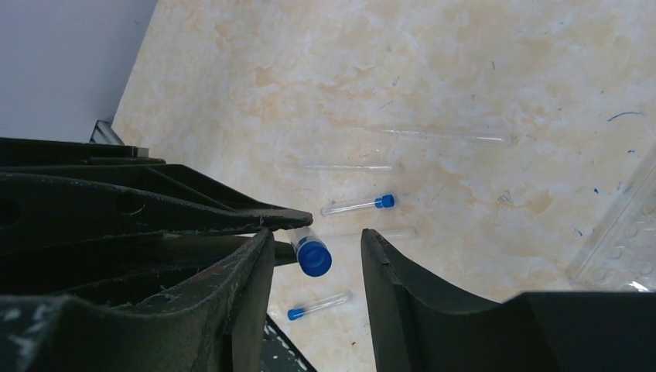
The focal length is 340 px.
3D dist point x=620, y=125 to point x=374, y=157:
20cm
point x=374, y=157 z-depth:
35cm
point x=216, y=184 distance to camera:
17cm
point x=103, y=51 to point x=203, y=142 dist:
32cm
